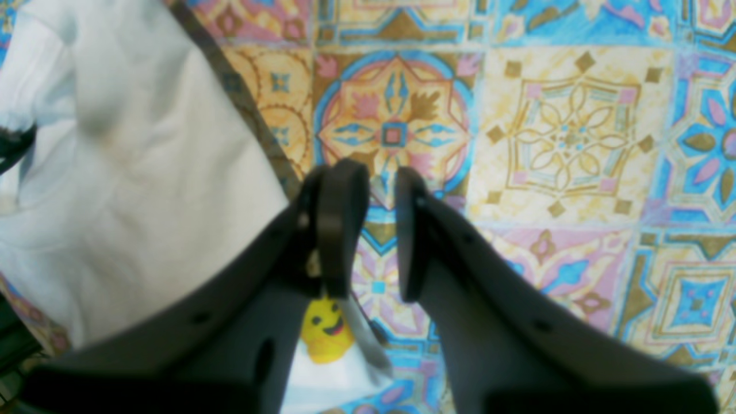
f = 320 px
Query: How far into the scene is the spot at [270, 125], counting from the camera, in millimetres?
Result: Close to 171 mm.
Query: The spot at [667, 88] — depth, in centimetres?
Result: Maybe 15.2 cm.
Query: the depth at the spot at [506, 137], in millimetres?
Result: Somewhere near 162 mm.
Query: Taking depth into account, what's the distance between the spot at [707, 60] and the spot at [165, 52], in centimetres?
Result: They're about 24.7 cm apart.
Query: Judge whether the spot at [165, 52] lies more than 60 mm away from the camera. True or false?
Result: True
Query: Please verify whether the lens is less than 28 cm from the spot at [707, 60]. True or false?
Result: True
